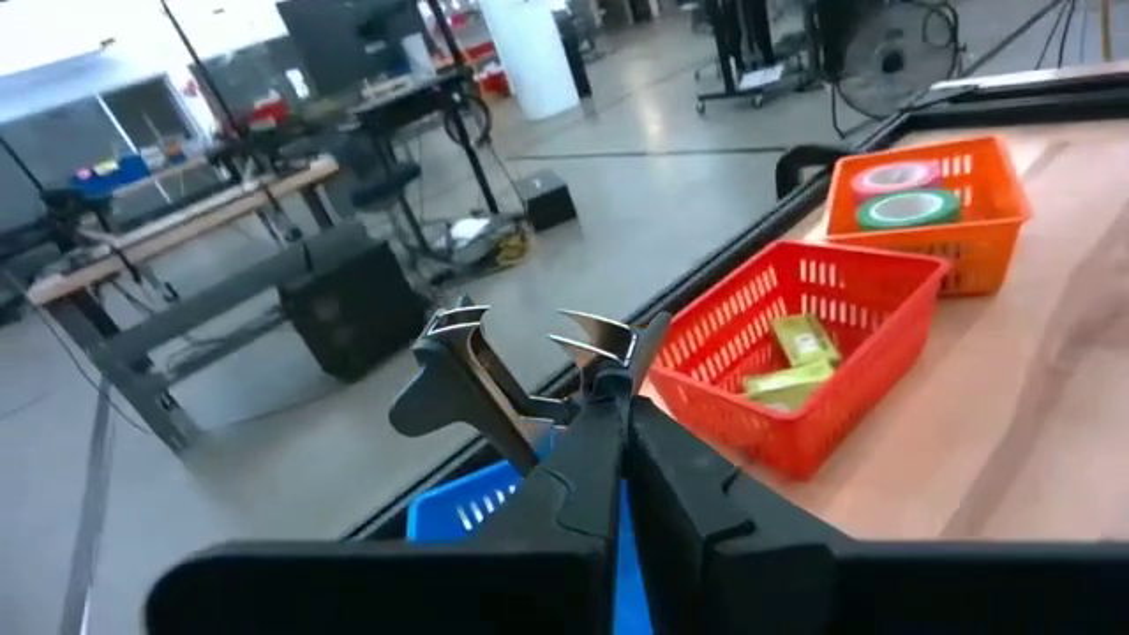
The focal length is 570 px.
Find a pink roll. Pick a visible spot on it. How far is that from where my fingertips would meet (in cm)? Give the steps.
Where the fingertips would meet: pixel (622, 423), depth ≈ 11.0 cm
Pink roll: pixel (907, 175), depth ≈ 58.5 cm
Ahead = object depth − fingertip depth = 58.5 − 11.0 = 47.5 cm
Right of the fingertips ≈ 33.8 cm
Down from the fingertips ≈ -17.2 cm
Total distance = √(ahead² + right² + down²) = √(47.5² + 33.8² + (-17.2)²) = 60.8 cm
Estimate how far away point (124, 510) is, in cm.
207.4
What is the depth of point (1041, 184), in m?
0.629
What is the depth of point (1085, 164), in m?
0.641
